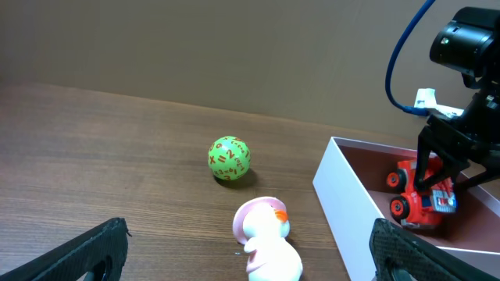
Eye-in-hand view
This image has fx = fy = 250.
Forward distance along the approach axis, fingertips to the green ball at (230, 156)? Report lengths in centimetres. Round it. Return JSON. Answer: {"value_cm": 24}
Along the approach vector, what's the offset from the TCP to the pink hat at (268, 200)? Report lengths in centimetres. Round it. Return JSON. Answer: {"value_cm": 17}
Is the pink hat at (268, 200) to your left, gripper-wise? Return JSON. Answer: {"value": false}
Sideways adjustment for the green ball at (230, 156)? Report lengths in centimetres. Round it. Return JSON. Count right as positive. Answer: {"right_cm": -3}
